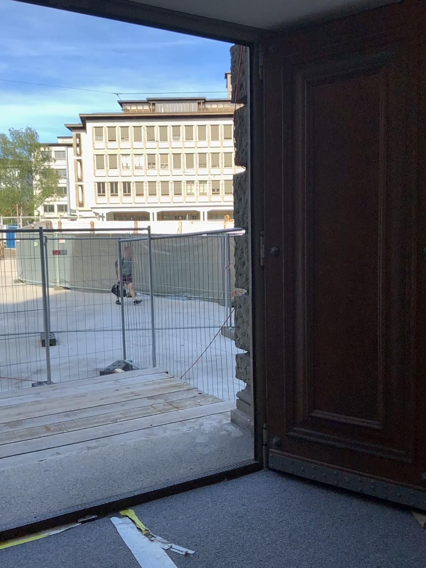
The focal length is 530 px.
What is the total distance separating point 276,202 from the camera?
134 inches

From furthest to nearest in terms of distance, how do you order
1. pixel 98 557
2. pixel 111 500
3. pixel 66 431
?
pixel 66 431 → pixel 111 500 → pixel 98 557

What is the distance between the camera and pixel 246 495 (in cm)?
326

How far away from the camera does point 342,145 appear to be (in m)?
3.11

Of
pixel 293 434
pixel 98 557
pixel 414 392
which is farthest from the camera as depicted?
pixel 293 434

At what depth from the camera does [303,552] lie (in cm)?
266

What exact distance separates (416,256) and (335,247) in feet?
1.56

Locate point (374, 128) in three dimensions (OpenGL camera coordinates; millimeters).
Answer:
(919, 883, -2984)

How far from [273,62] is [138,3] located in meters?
0.95

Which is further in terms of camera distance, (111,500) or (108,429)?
(108,429)

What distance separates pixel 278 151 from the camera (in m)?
3.38

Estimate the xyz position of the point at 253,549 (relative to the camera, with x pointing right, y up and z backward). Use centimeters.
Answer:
(21, -135, -268)

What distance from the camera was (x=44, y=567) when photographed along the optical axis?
8.46 feet

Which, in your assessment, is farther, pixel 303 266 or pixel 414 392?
pixel 303 266

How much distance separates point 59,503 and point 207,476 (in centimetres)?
94

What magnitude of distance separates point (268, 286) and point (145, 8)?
71.8 inches

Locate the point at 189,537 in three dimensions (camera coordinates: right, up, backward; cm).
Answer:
(-12, -134, -280)

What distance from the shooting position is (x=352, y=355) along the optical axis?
3175 millimetres

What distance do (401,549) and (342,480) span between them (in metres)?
0.62

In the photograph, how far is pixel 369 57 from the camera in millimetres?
2965

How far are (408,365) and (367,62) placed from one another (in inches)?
68.2

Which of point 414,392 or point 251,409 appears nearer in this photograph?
point 414,392

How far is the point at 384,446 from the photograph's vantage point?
3.10m
